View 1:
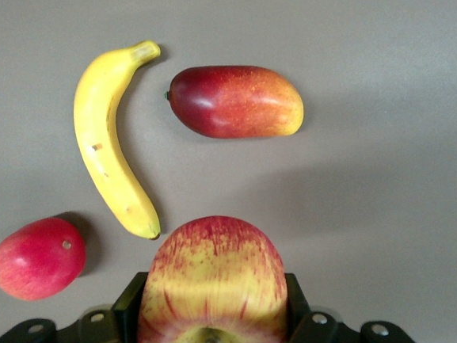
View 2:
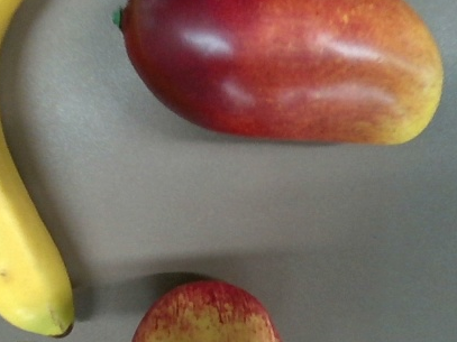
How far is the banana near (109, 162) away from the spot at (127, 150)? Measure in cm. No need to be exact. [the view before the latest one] Roughly 4 cm
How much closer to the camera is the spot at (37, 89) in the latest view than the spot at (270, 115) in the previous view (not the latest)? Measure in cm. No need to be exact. 6 cm
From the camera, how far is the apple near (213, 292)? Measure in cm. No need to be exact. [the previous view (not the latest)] Roughly 11 cm
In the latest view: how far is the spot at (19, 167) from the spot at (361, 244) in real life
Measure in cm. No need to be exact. Roughly 17 cm
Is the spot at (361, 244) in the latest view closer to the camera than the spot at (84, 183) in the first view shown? Yes
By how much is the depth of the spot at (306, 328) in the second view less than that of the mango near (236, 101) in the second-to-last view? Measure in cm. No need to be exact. 4 cm
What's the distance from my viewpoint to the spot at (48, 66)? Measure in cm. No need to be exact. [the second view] Roughly 20 cm
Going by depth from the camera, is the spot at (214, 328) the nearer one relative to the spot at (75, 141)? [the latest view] Yes
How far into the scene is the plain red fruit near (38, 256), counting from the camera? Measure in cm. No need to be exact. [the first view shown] Roughly 28 cm
